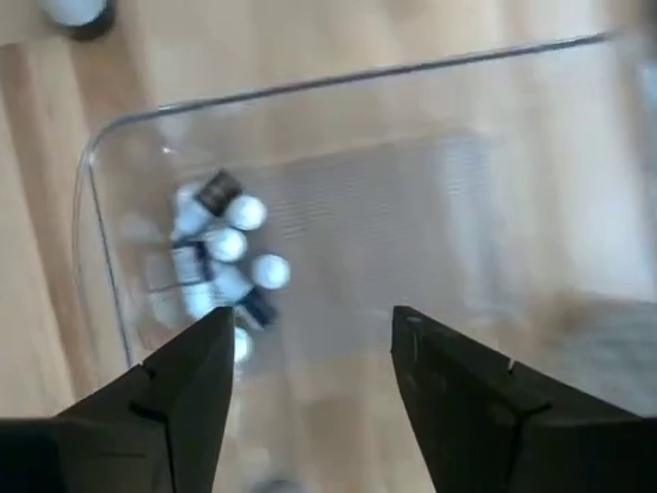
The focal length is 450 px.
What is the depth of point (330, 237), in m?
0.270
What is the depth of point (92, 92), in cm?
25.6
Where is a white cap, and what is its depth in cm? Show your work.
Position in the image: (270, 274)
Opposite edges: (252, 271), (289, 271)
Span in the image = 289 - 252 = 37 px
Actual span ≈ 2.0 cm
Depth = focal length × actual span / span in the image = 450 × 2.0 / 37 = 24.3 cm
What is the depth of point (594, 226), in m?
0.279
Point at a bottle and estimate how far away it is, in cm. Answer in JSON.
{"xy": [86, 28], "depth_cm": 25.3}
